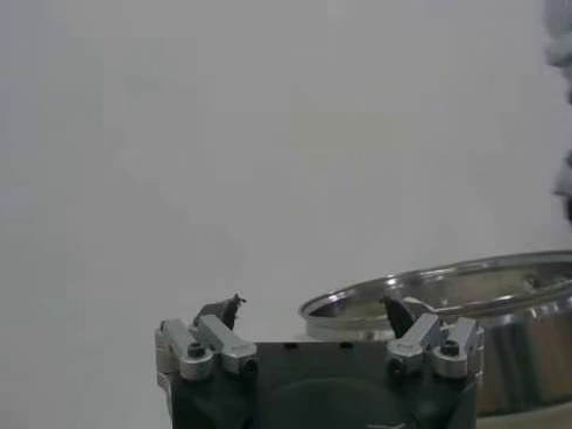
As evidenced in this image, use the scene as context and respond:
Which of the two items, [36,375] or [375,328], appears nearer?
[375,328]

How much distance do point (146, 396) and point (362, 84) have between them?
2.277ft

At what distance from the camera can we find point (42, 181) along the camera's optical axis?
0.663m

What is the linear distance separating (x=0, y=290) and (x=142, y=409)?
314 mm

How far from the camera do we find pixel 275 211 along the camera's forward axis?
706mm

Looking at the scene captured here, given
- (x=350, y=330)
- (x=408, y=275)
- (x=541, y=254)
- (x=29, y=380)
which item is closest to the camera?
(x=350, y=330)

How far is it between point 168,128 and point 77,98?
16.4 centimetres

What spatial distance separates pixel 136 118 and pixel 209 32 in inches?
8.21

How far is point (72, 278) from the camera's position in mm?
662

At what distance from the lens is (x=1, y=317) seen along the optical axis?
0.646 m

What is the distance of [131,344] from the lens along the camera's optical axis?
26.27 inches

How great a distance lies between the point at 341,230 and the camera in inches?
28.21

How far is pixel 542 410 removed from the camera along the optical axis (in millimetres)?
241

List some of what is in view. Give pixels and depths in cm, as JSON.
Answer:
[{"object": "steamer", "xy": [524, 315], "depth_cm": 24.8}]

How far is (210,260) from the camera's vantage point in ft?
2.260

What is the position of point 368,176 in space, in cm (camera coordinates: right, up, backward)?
(15.8, 7.2, -72.9)

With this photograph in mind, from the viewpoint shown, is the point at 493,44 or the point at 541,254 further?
the point at 493,44

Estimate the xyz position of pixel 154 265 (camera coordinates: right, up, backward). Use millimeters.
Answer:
(-232, -89, -678)
